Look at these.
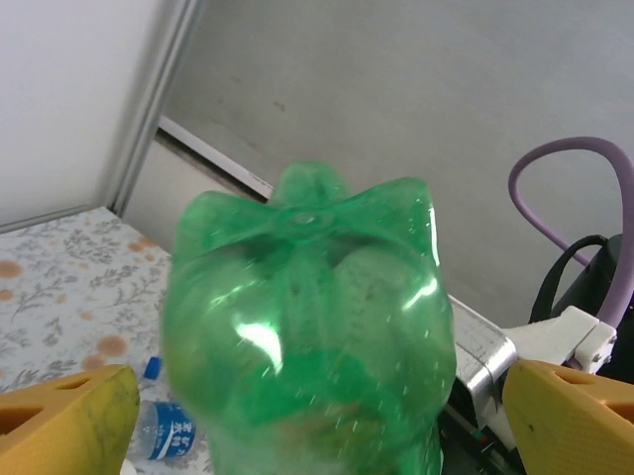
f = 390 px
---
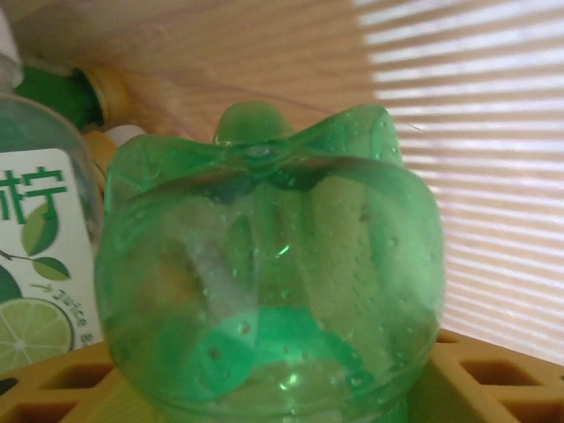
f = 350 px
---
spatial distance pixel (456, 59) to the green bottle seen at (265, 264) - 7 centimetres
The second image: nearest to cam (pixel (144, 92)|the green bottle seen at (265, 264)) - The green bottle seen at (265, 264)
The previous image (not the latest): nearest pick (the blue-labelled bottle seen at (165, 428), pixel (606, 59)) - The blue-labelled bottle seen at (165, 428)
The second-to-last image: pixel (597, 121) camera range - 63 centimetres
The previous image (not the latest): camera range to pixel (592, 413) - 7 centimetres
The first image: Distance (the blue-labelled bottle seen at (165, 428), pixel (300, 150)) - 55 centimetres
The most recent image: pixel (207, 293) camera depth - 6 centimetres
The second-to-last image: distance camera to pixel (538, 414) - 8 centimetres
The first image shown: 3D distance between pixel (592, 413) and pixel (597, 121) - 74 centimetres
